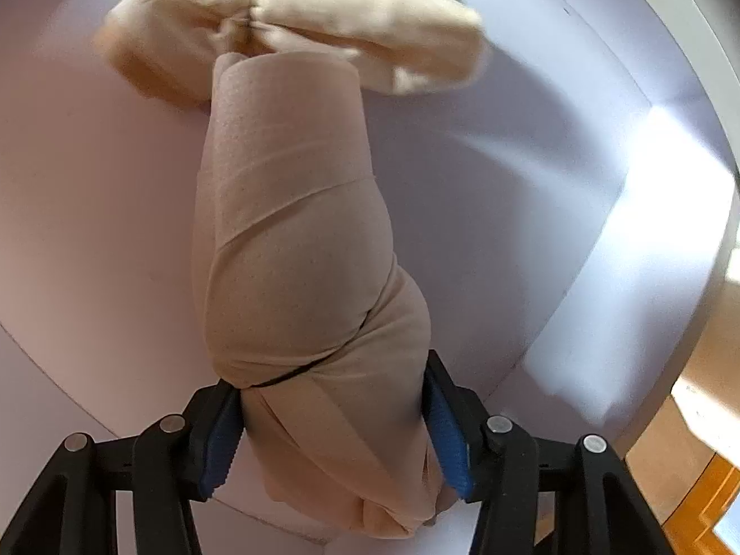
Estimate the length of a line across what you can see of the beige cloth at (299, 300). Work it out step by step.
Real span ≈ 5.6 cm
Endpoints: (203, 329), (403, 270)
Apparent span = sqrt((403 - 203)^2 + (329 - 270)^2) = 209 px
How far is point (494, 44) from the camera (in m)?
0.117
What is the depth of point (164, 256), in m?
0.126
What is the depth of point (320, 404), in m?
0.084
